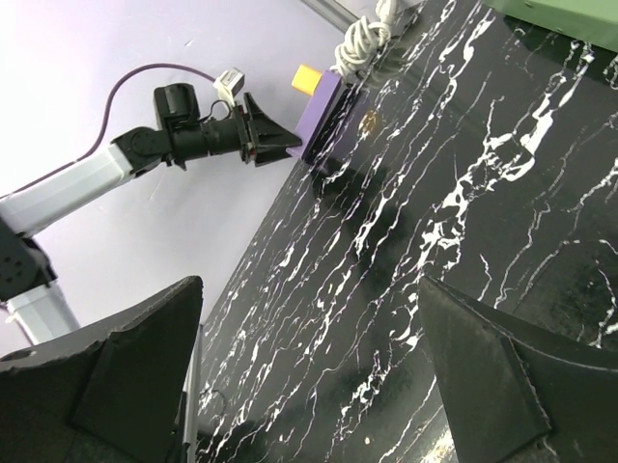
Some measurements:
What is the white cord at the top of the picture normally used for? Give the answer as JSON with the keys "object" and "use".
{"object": "white cord", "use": "tying or fastening things"}
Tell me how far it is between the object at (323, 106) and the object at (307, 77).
~66 mm.
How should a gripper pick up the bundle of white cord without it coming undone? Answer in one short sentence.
Grip the bundle firmly around its middle so that all the loops are held together.
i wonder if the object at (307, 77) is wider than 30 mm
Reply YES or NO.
YES.
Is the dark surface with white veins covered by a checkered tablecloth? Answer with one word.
No
